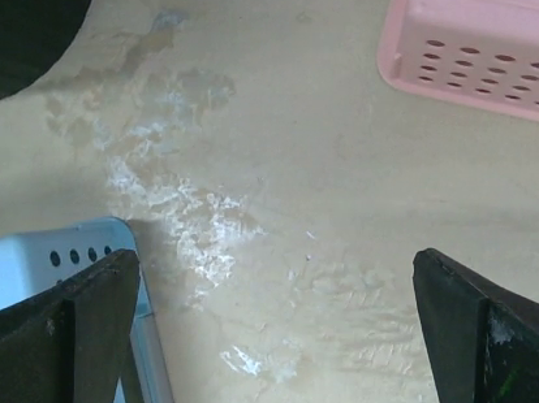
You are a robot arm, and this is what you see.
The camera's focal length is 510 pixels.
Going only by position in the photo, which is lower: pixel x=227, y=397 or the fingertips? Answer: In the photo, pixel x=227, y=397 appears lower than the fingertips.
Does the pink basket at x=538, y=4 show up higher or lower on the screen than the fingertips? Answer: The pink basket at x=538, y=4 is higher in the picture.
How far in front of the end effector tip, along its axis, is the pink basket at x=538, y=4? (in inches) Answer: About 4.0in along the axis.
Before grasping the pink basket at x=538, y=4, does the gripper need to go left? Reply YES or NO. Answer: NO
